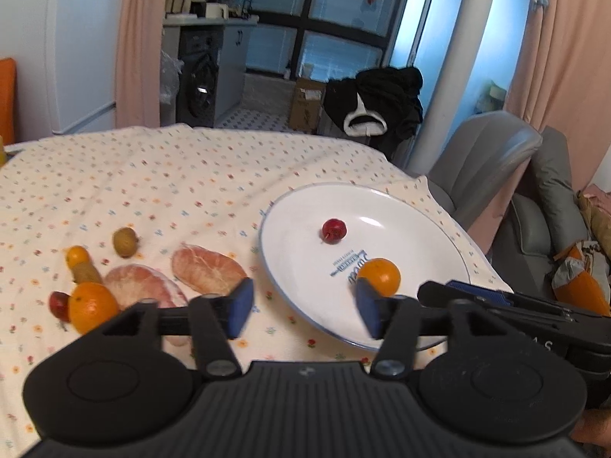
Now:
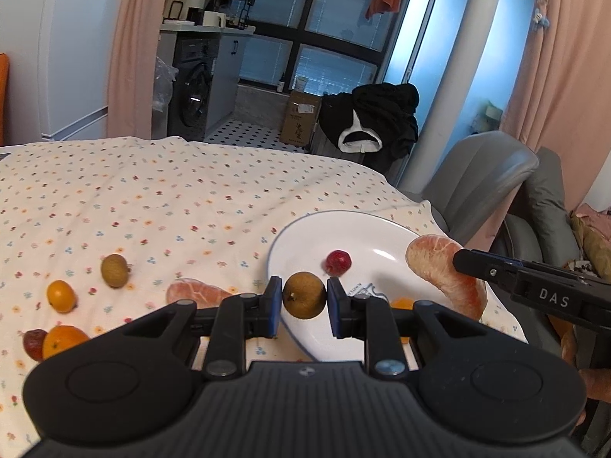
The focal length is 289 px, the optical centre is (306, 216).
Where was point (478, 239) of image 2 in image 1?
[485, 218]
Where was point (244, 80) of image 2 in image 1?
[251, 69]
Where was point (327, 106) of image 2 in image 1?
[331, 90]
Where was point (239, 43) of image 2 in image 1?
[243, 33]
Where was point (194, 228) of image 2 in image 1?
[198, 204]
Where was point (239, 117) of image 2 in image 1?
[247, 106]
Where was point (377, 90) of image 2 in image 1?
[380, 73]
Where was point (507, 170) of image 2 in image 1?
[510, 149]
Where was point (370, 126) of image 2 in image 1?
[374, 109]
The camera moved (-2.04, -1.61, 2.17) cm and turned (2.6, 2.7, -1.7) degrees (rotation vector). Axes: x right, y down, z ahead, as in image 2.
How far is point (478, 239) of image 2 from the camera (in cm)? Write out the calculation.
Same point in image 1: (485, 218)
Lens distortion: too large to triangulate
Estimated depth ≈ 111.3 cm
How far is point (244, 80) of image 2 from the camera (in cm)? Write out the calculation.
Same point in image 1: (251, 69)
Lens distortion: too large to triangulate
Estimated depth ≈ 254.5 cm
